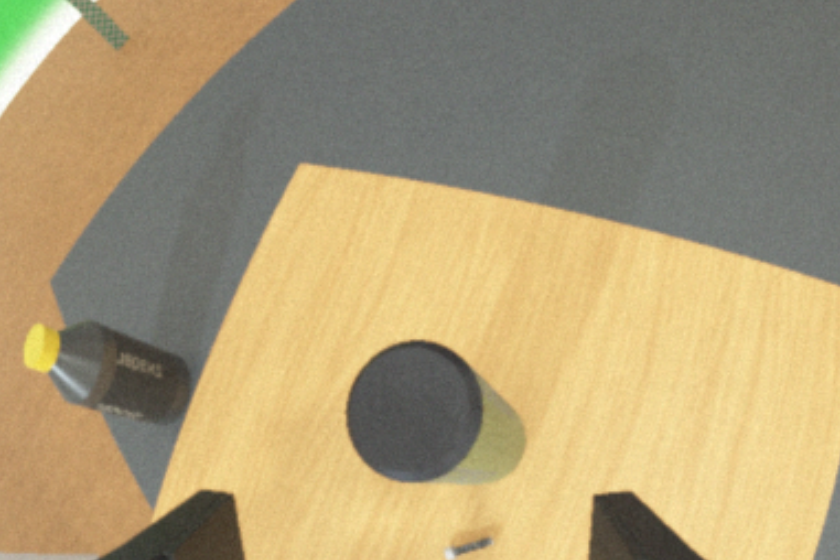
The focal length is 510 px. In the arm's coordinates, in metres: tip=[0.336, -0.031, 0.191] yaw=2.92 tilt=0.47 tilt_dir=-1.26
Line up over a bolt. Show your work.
Bolt: at (461, 550)
Spot straight below the gripper: (527, 504)
Error right in the image ≈ -0.038 m
Error up in the image ≈ -0.026 m
Image right, in the arm's axes = (cos(yaw), sin(yaw)) = (cos(2.92), sin(2.92)) = (-0.976, 0.220)
Image up, in the arm's axes = (-sin(yaw), cos(yaw)) = (-0.220, -0.976)
Move = error right × image right + error up × image up = -0.038 × (-0.976, 0.220) + (-0.026) × (-0.220, -0.976) = (0.043, 0.017) m
Goal = tip + move = (0.336, -0.031) + (0.043, 0.017) = (0.379, -0.014) m
Length of the move = √(0.043² + 0.017²) = 0.046 m
Already lined up (within 0.02 m)? 0.046 ≥ 0.02, so no
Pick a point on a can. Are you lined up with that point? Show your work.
Can: at (431, 420)
Spot straight below the gripper: (527, 504)
Error right in the image ≈ -0.017 m
Error up in the image ≈ 0.035 m
Image right, in the arm's axes = (cos(yaw), sin(yaw)) = (cos(2.92), sin(2.92)) = (-0.976, 0.220)
Image up, in the arm's axes = (-sin(yaw), cos(yaw)) = (-0.220, -0.976)
Move = error right × image right + error up × image up = -0.017 × (-0.976, 0.220) + 0.035 × (-0.220, -0.976) = (0.009, -0.038) m
Goal = tip + move = (0.336, -0.031) + (0.009, -0.038) = (0.345, -0.069) m
Length of the move = √(0.009² + (-0.038)²) = 0.039 m
Lined up (within 0.02 m)? 0.039 ≥ 0.02, so no
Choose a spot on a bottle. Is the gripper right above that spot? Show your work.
Bottle: at (111, 371)
Spot straight below the gripper: (527, 504)
Error right in the image ≈ -0.266 m
Error up in the image ≈ 0.078 m
Image right, in the arm's axes = (cos(yaw), sin(yaw)) = (cos(2.92), sin(2.92)) = (-0.976, 0.220)
Image up, in the arm's axes = (-sin(yaw), cos(yaw)) = (-0.220, -0.976)
Move = error right × image right + error up × image up = -0.266 × (-0.976, 0.220) + 0.078 × (-0.220, -0.976) = (0.242, -0.135) m
Goal = tip + move = (0.336, -0.031) + (0.242, -0.135) = (0.578, -0.166) m
Length of the move = √(0.242² + (-0.135)²) = 0.277 m
Lined up (within 0.02 m)? 0.277 ≥ 0.02, so no
